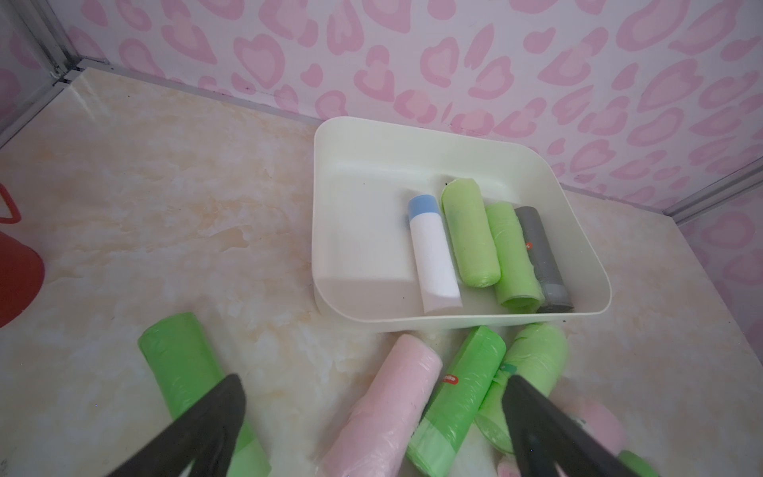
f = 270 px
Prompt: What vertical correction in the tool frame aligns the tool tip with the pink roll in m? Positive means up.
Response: -0.143

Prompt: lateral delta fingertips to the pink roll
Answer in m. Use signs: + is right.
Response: +0.009

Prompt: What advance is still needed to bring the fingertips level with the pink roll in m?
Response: 0.083

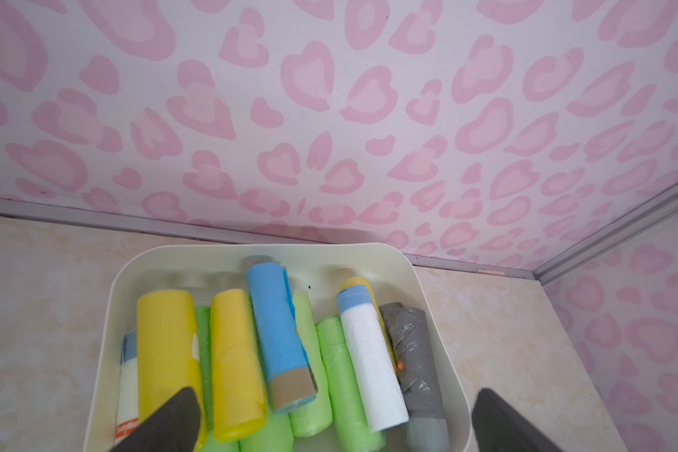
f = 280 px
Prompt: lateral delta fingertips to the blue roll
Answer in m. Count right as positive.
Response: -0.056

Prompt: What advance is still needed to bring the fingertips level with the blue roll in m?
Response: 0.153

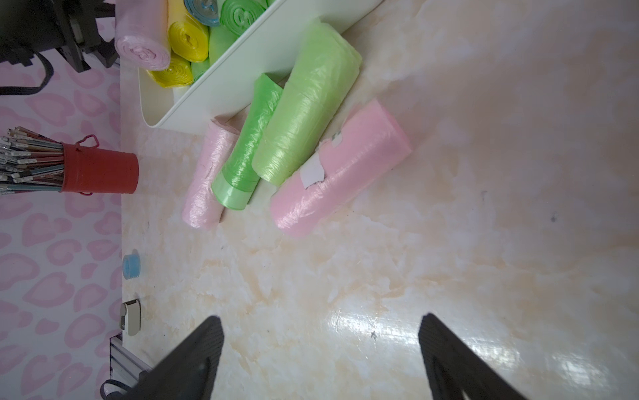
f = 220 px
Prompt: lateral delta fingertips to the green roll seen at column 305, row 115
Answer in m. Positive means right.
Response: -0.012

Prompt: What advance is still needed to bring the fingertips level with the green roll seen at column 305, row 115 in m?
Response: 0.148

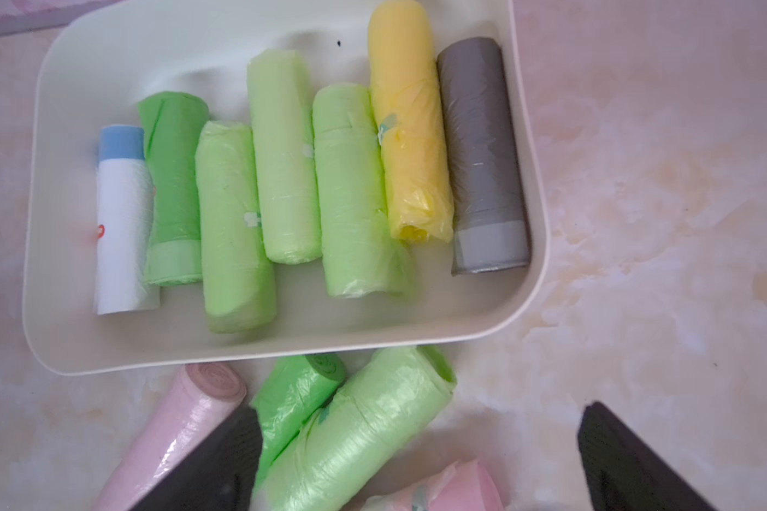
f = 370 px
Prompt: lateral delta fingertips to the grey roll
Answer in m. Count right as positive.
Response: +0.045

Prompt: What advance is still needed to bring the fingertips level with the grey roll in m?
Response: 0.168

